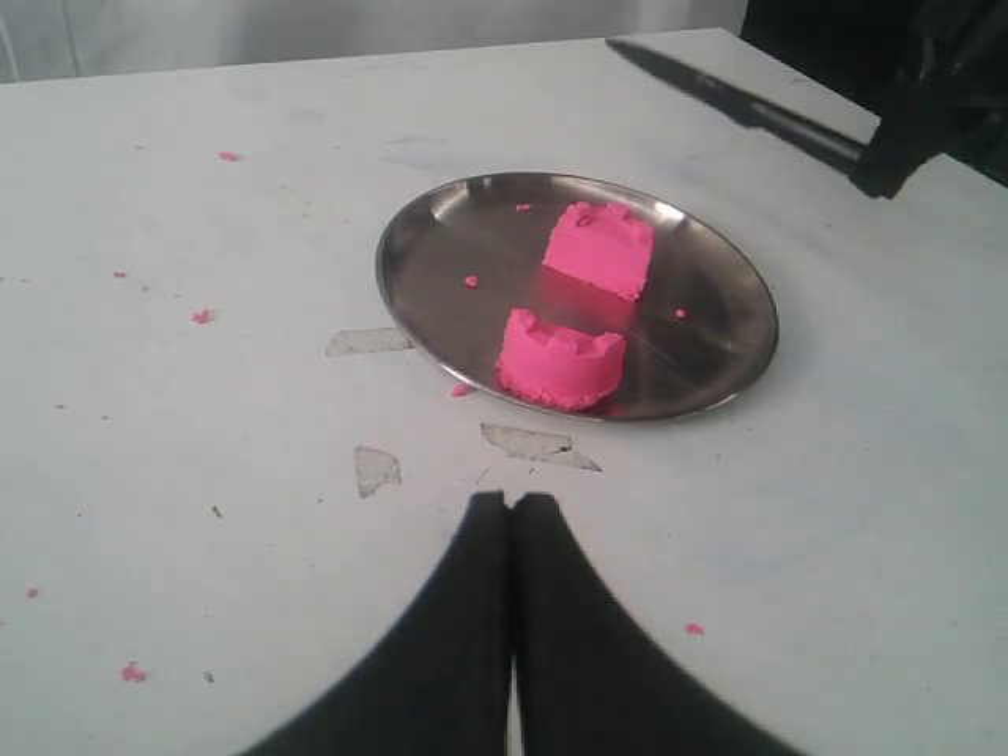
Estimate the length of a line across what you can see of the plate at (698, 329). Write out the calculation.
Real size ≈ 25.5 cm
Edge pixels: (376, 264), (777, 330)
Apparent size = √((777 − 376)² + (330 − 264)²) = 406 px
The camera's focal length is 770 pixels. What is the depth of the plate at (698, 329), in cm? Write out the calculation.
Depth = focal length × real size ÷ apparent size = 770 × 25.5 ÷ 406 = 48.4 cm
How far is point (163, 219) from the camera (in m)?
0.503
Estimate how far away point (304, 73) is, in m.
0.709
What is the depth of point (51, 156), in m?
0.537
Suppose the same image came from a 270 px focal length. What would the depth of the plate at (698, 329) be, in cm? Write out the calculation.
Depth = focal length × real size ÷ apparent size = 270 × 25.5 ÷ 406 = 17.0 cm
